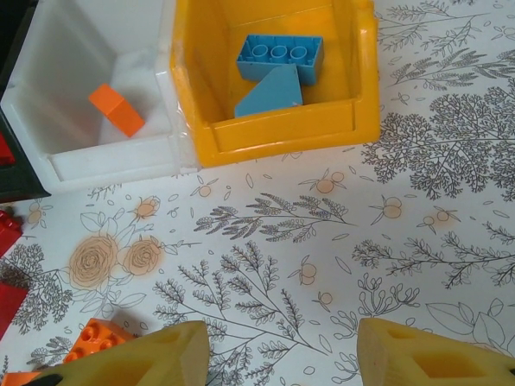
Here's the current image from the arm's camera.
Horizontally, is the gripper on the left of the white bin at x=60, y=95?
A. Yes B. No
B

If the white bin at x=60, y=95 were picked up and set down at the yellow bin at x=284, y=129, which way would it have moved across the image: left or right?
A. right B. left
A

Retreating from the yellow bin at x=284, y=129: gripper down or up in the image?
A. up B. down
B

